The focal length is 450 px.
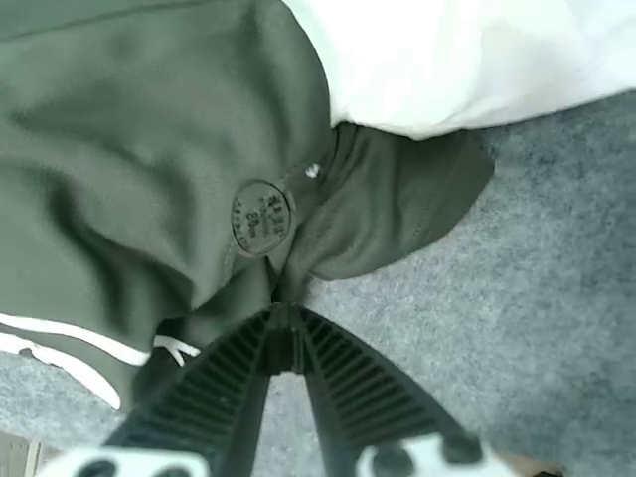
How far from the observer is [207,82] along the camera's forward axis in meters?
0.139

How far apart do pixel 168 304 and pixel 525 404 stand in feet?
0.618

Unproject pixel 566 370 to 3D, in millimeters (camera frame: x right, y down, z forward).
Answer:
(127, 67, 229)

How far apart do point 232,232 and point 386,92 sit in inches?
3.10

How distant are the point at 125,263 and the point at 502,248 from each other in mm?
165

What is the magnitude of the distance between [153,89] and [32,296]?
7.5 cm

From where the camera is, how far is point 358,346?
0.356ft

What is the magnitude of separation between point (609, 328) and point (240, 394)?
20.5cm

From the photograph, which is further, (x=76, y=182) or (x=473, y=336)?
(x=473, y=336)

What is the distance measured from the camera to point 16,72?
5.01 inches

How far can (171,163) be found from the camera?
0.143 meters

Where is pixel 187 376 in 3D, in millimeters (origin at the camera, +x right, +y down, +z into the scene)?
(-28, 30, 98)

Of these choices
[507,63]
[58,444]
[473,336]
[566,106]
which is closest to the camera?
[507,63]

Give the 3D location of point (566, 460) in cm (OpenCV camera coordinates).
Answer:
(13.5, 12.0, 24.2)

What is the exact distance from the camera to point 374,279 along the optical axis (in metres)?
0.222

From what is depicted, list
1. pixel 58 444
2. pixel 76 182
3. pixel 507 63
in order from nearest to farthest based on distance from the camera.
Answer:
pixel 76 182, pixel 507 63, pixel 58 444

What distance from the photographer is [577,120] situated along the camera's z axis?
197mm

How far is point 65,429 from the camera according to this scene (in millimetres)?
258

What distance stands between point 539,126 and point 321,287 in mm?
123

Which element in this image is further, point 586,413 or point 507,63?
point 586,413

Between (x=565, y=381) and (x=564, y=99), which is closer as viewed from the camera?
(x=564, y=99)

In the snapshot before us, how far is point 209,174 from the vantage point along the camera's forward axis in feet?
0.482

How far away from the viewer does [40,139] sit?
130 millimetres
